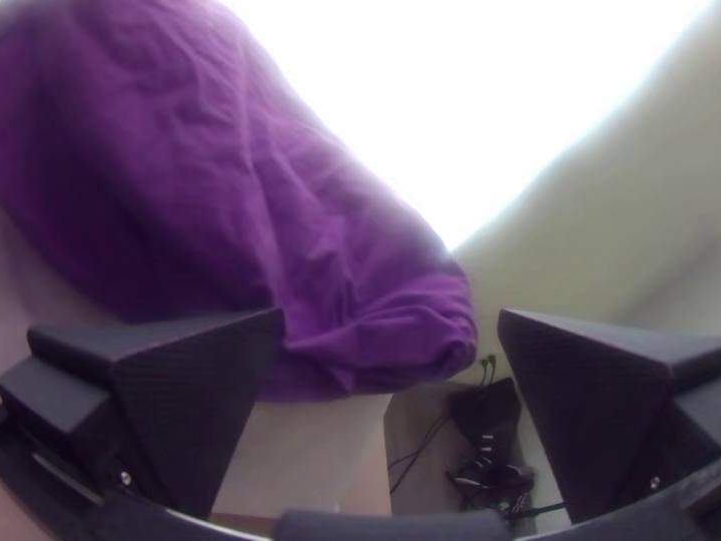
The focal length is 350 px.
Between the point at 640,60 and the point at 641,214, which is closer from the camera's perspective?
the point at 640,60

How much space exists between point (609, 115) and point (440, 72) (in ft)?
1.173

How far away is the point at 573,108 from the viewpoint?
492 mm

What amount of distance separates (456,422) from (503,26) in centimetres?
154.5

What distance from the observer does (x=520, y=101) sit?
497 millimetres

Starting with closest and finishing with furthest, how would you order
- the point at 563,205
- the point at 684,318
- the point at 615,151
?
the point at 615,151 < the point at 563,205 < the point at 684,318

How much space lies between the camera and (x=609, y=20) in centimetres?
34.8

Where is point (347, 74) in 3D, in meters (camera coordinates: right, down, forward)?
(-0.026, -0.305, 0.478)

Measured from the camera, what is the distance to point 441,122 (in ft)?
1.772

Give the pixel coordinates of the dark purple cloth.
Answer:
(164, 179)

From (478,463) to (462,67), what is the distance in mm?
1525

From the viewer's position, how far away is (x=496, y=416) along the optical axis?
4.510 ft

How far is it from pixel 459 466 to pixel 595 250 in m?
1.115

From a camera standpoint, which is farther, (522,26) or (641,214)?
(641,214)

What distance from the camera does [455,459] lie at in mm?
1344

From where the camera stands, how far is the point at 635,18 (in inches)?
12.87

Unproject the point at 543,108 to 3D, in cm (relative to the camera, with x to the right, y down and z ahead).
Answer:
(32.4, -28.4, 50.2)

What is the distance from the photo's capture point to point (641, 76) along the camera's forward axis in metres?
0.407
